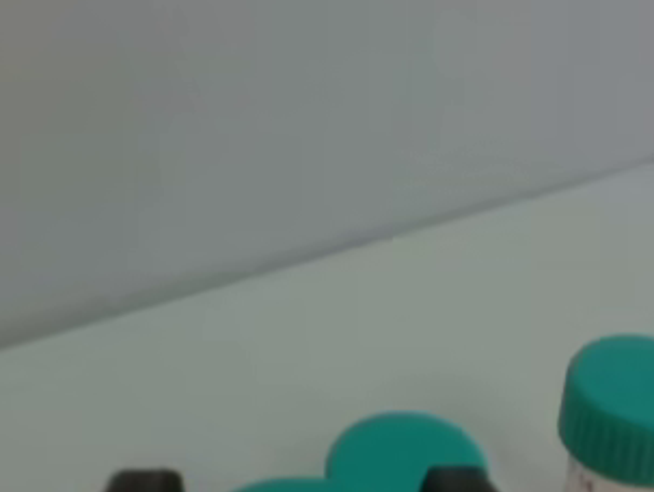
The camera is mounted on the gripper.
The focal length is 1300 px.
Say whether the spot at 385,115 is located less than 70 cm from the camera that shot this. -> yes
